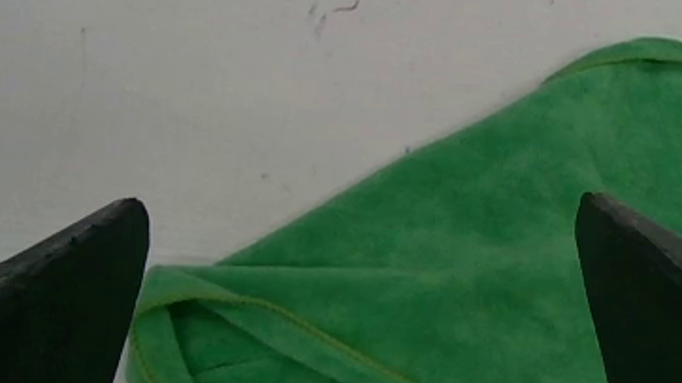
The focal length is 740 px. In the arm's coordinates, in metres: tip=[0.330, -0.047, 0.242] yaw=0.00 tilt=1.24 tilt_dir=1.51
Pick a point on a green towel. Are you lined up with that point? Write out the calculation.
Green towel: pixel (402, 334)
Where the gripper would land if it went straight down: (299, 307)
Gap right in the image ≈ 0.048 m
Gap up in the image ≈ -0.011 m
Image right, in the arm's axes = (cos(yaw), sin(yaw)) = (cos(0.00), sin(0.00)) = (1.000, 0.000)
Image up, in the arm's axes = (-sin(yaw), cos(yaw)) = (0.000, 1.000)
Move = gap right · image right + gap up · image up = 0.048 · (1.000, 0.000) + (-0.011) · (0.000, 1.000) = (0.048, -0.011) m
Goal = tip + move = (0.330, -0.047) + (0.048, -0.011) = (0.378, -0.058) m
Distance to move = √(0.048² + (-0.011)²) = 0.049 m
Lined up (within 0.02 m)? 0.049 ≥ 0.02, so no
